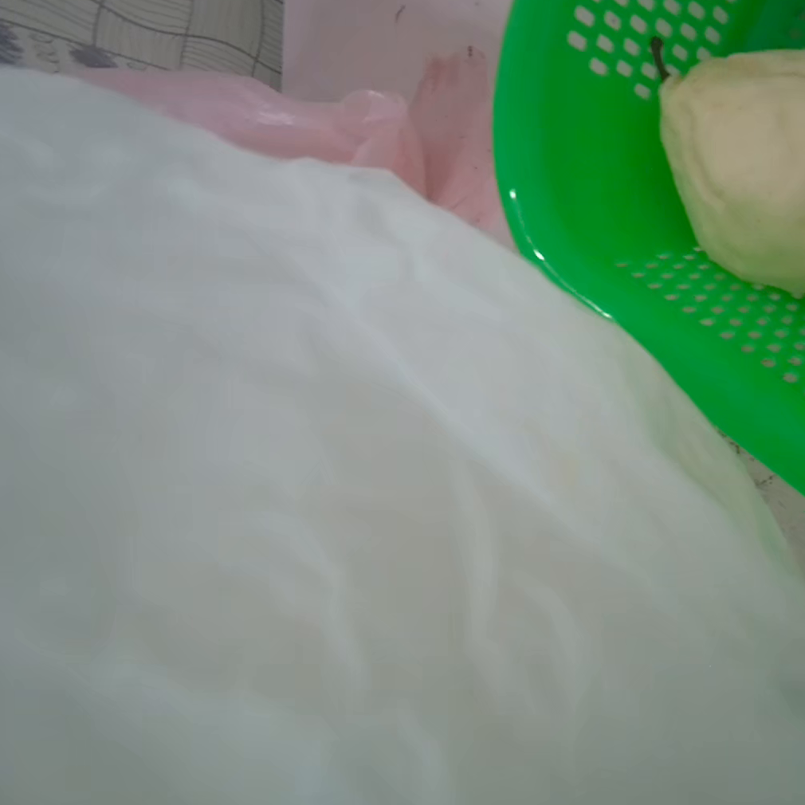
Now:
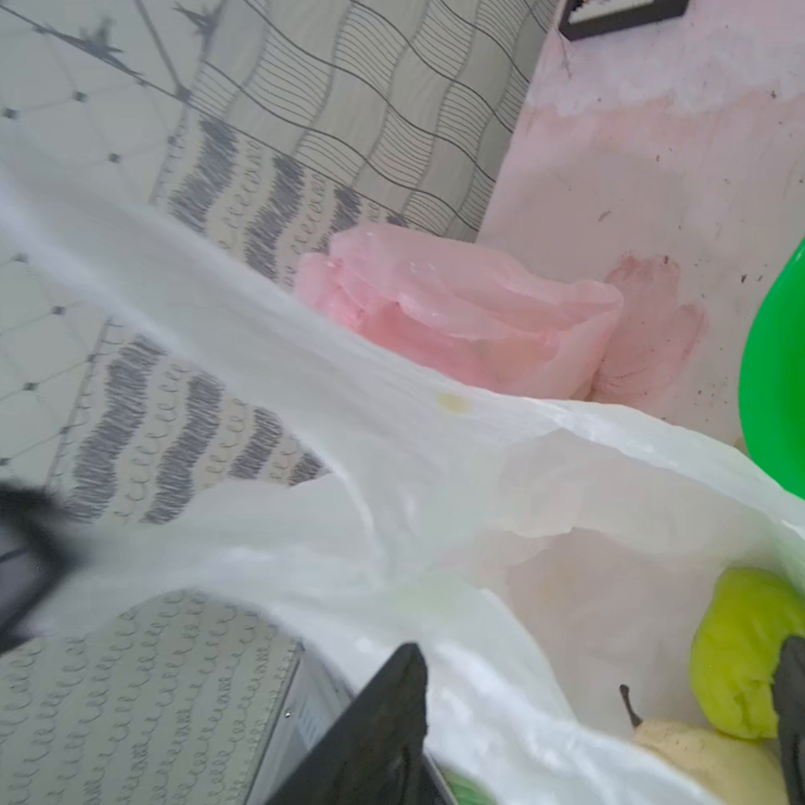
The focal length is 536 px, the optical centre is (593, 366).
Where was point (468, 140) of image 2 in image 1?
out of view
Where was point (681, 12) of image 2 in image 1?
out of view
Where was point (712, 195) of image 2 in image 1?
out of view
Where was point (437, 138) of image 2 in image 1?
out of view
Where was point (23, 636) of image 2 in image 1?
moved
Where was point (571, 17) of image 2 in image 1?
out of view
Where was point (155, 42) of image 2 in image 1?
out of view
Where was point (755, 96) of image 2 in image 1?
out of view
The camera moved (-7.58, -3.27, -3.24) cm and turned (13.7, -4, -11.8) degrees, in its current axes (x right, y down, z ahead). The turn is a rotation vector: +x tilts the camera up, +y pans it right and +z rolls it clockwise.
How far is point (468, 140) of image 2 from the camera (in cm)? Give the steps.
Same point in image 1: out of view, so can't triangulate
Estimated depth ≈ 60.1 cm
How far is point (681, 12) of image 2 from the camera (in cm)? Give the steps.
Same point in image 1: out of view, so can't triangulate
Estimated depth ≈ 44.2 cm
